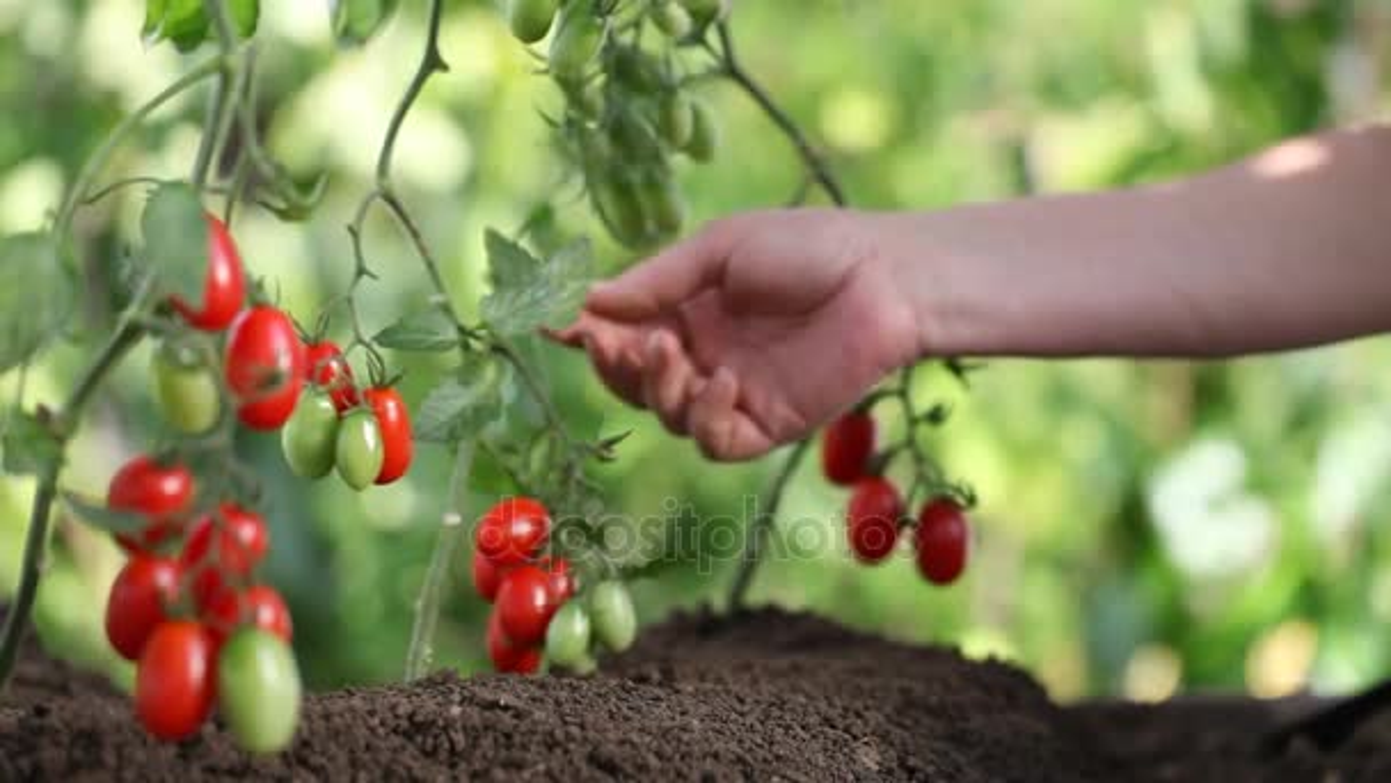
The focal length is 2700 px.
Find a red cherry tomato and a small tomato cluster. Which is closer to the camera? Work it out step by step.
Red cherry tomato: at (218, 285), depth ≈ 98.2 cm
Small tomato cluster: at (543, 596), depth ≈ 122.0 cm
Depths: 98.2 < 122.0
Answer: red cherry tomato
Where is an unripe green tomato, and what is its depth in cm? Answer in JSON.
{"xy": [259, 690], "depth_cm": 96.4}
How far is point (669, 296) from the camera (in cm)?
144.6
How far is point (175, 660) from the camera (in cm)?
96.8
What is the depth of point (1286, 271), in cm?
148.3
